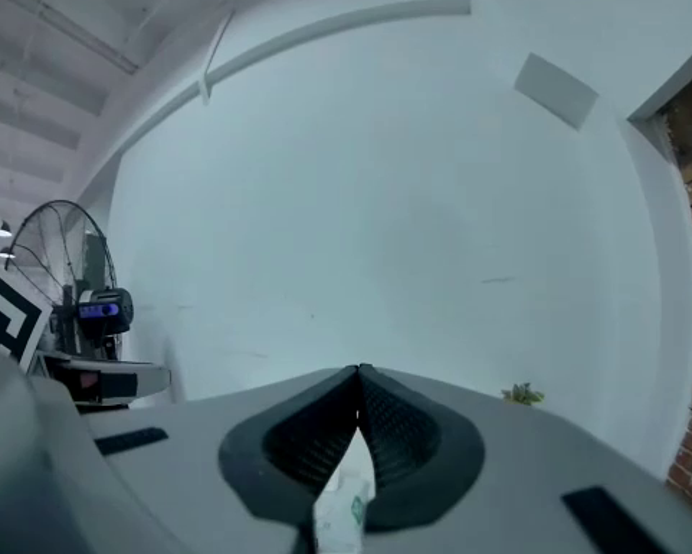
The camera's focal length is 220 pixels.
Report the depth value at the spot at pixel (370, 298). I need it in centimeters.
About 50.9 centimeters
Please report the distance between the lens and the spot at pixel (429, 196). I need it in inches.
About 18.6 inches
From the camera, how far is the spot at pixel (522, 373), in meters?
About 0.399 meters
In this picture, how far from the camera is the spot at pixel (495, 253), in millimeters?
About 429 millimeters
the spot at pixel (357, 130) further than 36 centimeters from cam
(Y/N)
Y
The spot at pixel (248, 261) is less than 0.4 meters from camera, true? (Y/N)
N
